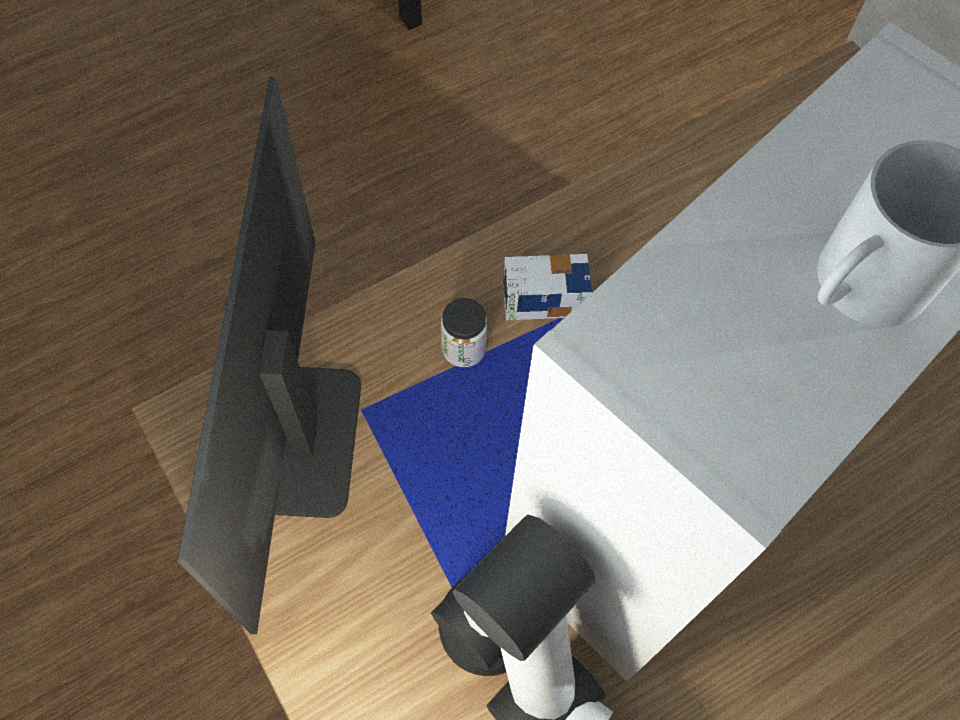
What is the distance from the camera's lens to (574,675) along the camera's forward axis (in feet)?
3.721

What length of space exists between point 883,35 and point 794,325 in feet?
1.060

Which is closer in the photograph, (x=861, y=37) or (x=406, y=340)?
(x=406, y=340)

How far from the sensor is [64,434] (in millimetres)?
2386

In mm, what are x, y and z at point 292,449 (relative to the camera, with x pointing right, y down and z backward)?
(-254, 121, -1344)

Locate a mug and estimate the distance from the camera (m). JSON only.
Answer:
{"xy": [888, 250], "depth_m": 0.689}

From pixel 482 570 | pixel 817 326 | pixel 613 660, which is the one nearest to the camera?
pixel 817 326

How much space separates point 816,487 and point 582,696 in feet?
1.740

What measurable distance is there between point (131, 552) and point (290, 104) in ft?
4.369

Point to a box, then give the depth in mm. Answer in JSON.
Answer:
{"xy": [545, 285], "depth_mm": 1421}

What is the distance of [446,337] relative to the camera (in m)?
1.376

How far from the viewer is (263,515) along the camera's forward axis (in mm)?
1197

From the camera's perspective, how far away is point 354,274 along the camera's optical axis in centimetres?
259.7

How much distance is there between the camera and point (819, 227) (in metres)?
0.805

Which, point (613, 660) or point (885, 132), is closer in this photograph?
point (885, 132)

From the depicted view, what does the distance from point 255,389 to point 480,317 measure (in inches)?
14.38

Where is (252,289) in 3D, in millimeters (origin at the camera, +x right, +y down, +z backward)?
(-248, -77, -1078)

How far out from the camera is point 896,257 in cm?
68.9

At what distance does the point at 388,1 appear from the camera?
3.023 metres
